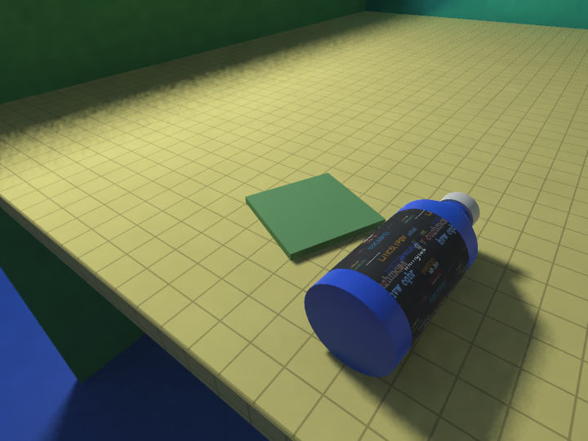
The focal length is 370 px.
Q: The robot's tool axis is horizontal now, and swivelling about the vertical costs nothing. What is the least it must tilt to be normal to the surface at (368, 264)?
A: 81°.
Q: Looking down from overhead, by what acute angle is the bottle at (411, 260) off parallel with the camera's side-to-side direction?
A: 48°.
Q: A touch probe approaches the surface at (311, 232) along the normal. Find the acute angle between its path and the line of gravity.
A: 0°.
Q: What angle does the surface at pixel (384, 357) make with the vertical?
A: 0°.
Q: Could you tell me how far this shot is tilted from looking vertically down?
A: 53°.
